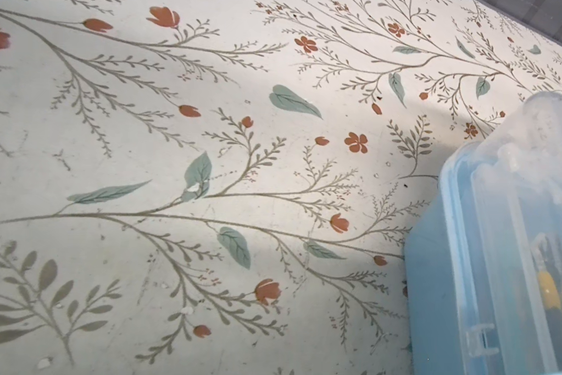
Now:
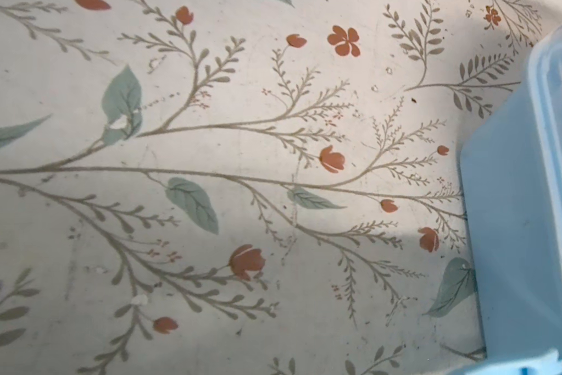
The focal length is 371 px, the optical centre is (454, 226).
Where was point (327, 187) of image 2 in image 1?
[333, 243]
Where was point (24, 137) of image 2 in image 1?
[132, 193]
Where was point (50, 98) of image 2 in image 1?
[153, 169]
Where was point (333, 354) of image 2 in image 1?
[325, 371]
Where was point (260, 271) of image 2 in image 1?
[276, 299]
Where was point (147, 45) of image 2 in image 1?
[220, 139]
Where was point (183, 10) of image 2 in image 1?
[247, 119]
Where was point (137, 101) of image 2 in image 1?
[208, 174]
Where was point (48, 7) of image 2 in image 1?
[162, 114]
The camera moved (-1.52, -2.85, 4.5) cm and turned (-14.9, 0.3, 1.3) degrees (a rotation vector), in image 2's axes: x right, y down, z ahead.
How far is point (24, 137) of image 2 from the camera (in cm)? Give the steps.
In image 1: (132, 193)
Lens distortion: small
With the camera's turn undone = (132, 193) rotated by (14.9, -0.3, -1.3) degrees = (108, 99)
Disparity in x = 108 - 24 = 84 px
Pixels from centre = 108 - 454 = -346 px
Depth = (focal length * move right - pixels from centre * move ahead) / disparity = (371 * (-1.52) - (-346) * 4.5) / 84 = (-563.92 - (-1557)) / 84 = 993.08 / 84 = 11.8 cm
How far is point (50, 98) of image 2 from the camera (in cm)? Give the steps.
In image 1: (153, 169)
Lens distortion: small, but non-square pixels can throw off triangulation
Depth: about 12.3 cm
